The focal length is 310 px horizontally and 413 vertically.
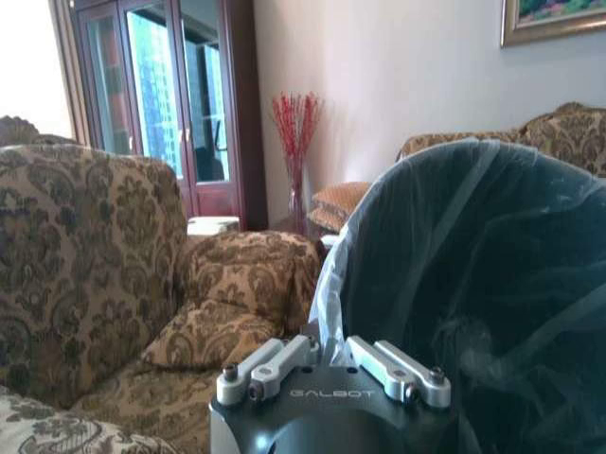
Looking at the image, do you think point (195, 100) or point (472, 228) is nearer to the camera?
point (472, 228)

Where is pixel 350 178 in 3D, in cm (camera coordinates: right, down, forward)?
(35.1, -29.5, 245.1)

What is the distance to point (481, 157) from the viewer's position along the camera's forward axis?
222 millimetres

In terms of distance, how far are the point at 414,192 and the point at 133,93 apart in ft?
9.349

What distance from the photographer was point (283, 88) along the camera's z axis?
8.239ft

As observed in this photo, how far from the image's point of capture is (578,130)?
1.739 metres

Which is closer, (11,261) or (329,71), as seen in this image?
(11,261)

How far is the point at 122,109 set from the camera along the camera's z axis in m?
2.640

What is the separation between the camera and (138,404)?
0.818 metres

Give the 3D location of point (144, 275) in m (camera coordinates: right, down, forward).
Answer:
(-0.586, 0.131, 1.107)

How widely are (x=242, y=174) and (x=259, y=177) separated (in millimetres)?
266

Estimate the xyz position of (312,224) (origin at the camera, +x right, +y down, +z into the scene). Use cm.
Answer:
(4.5, -1.7, 223.5)

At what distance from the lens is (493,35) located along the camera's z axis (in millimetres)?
2035

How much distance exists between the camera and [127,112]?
2.558 meters

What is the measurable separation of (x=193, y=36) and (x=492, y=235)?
8.264 feet

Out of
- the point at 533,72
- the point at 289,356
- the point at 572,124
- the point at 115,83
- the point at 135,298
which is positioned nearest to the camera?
the point at 289,356

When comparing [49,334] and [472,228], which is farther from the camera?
[49,334]

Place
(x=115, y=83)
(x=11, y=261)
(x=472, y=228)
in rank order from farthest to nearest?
(x=115, y=83), (x=11, y=261), (x=472, y=228)

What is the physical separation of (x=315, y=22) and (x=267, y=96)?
1.889ft

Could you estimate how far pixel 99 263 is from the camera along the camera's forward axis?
3.156 feet

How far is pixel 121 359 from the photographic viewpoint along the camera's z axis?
98.0 centimetres

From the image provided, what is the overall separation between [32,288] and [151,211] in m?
0.444

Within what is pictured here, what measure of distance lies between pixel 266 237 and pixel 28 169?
0.743 m
